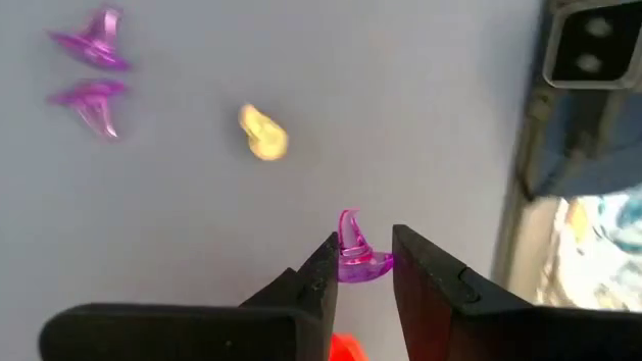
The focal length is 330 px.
Which has the lower depth value, the spot at pixel (585,241) or the spot at pixel (194,167)?

the spot at pixel (194,167)

Which is farther out, the spot at pixel (349,243) or the spot at pixel (48,314)?

the spot at pixel (48,314)

does the spot at pixel (321,301) sit further than 27 millimetres away from the lens
(Y/N)

Y

quick q: the spot at pixel (58,187) under 90 millimetres from the cam? (Y/N)

N

Could you estimate how far the spot at pixel (218,236) is from the camera (mm)? A rough figure will do.

154 millimetres

